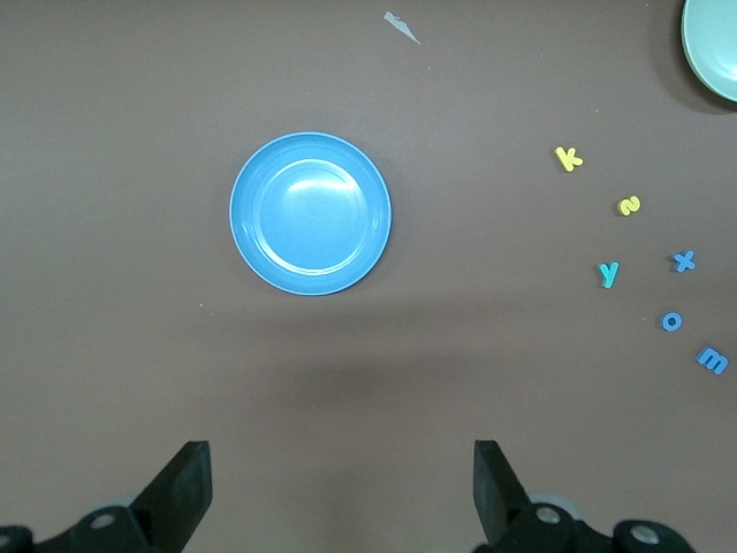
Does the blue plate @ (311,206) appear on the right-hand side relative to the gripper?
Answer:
No
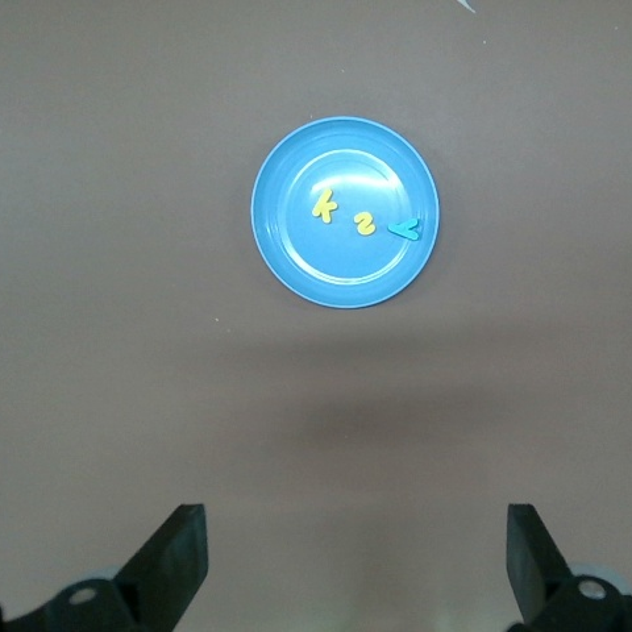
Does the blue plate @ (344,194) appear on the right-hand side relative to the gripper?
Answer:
No
